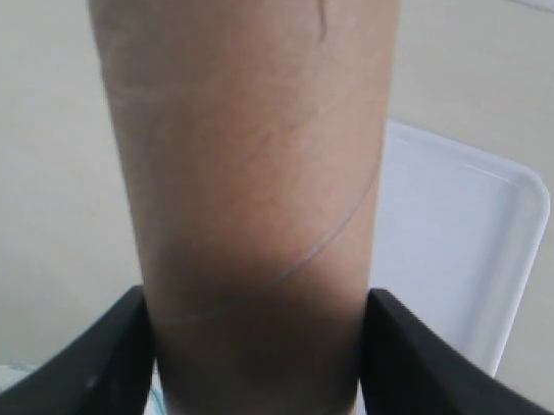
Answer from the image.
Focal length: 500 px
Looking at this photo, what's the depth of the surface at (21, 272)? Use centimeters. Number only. 41.4
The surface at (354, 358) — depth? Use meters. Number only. 0.109
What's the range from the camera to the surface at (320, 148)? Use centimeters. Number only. 7.7
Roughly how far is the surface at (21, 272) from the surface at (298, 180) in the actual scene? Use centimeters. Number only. 40.2
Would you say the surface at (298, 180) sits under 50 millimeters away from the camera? No
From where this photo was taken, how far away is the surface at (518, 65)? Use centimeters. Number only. 42.0
